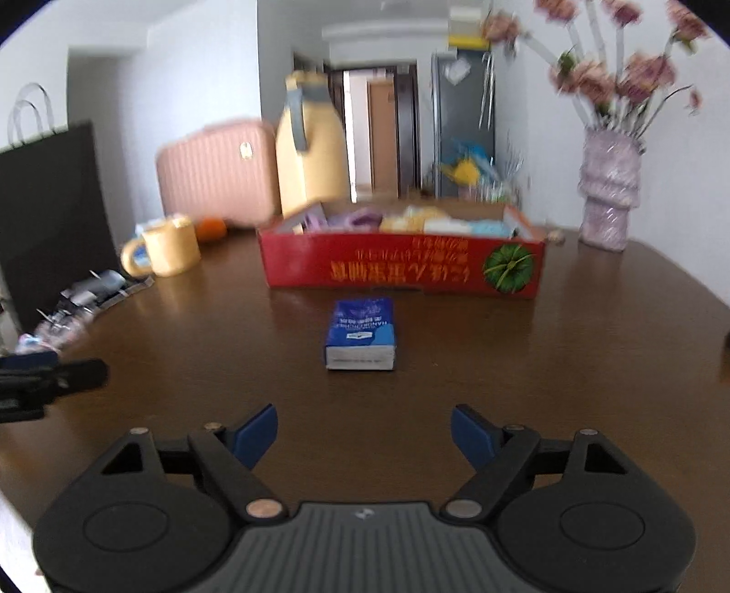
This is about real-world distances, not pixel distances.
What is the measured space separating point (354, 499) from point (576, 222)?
53.95 inches

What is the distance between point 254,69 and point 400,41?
8.211 ft

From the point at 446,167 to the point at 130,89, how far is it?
11.372 feet

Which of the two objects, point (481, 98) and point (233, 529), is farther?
point (481, 98)

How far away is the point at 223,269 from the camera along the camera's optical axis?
498mm

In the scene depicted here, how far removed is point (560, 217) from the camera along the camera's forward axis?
1.287 m

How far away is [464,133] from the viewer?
8.651 ft

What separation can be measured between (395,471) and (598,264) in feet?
1.650

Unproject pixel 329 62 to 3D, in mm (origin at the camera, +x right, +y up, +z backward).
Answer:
(-507, 3717, -3666)

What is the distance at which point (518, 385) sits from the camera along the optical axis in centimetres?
24.0

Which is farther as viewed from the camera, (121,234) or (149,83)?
(121,234)

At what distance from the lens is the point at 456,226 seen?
0.390 m

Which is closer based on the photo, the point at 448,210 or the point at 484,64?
the point at 448,210

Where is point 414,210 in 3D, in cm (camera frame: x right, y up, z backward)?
(7.4, 17.9, -49.1)

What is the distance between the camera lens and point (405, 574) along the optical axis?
0.044m

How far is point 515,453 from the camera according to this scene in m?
0.082

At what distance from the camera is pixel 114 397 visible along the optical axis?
0.242 meters

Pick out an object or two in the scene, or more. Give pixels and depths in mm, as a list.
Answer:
- red cardboard box [404, 267]: 365 mm
- blue tissue pack [362, 332]: 268 mm
